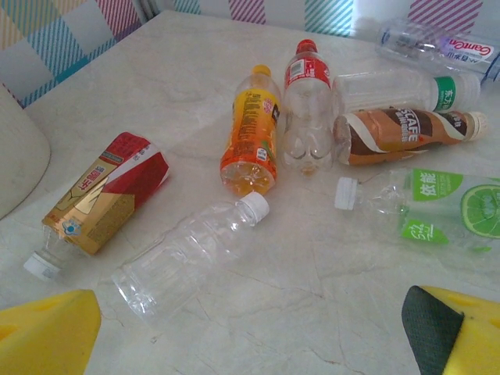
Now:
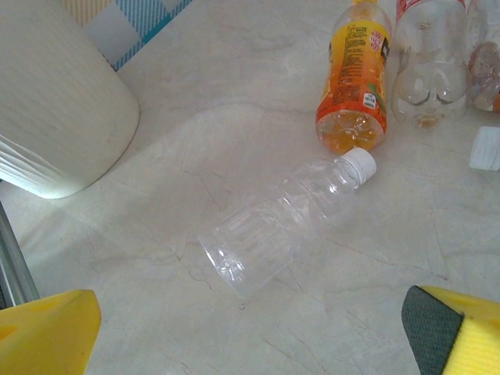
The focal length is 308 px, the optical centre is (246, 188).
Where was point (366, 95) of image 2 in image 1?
[258, 150]
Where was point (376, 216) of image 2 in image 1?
[270, 248]
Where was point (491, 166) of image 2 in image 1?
[347, 206]
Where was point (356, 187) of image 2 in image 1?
[253, 224]
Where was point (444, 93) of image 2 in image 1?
[315, 151]
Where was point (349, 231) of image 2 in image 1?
[249, 263]
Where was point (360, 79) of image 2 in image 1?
[255, 136]
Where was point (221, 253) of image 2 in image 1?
[133, 288]
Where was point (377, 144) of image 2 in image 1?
[271, 189]
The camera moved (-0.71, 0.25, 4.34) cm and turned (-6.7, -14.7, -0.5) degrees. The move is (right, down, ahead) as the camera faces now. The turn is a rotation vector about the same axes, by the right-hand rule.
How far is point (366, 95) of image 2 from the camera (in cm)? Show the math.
In image 1: (258, 150)
Lens distortion: small
Corrected for the turn = (258, 150) rotated by (6.7, 14.7, 0.5) degrees = (342, 110)
Disparity in x = 342 − 366 = -24 px
Pixels from centre = 342 − 246 = 96 px
Depth = (focal length × move right − pixels from centre × move ahead) / disparity = (308 × (-0.71) − 96 × 4.34) / (-24) = (-218.68 − 416.64) / (-24) = -635.32 / (-24) = 26.5 cm
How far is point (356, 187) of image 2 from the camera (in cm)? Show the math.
In image 1: (253, 224)
Lens distortion: small
Corrected for the turn = (253, 224) rotated by (6.7, 14.7, 0.5) degrees = (334, 189)
Disparity in x = 334 − 356 = -22 px
Pixels from centre = 334 − 246 = 88 px
Depth = (focal length × move right − pixels from centre × move ahead) / disparity = (308 × (-0.71) − 88 × 4.34) / (-22) = (-218.68 − 381.92) / (-22) = -600.6 / (-22) = 27.3 cm
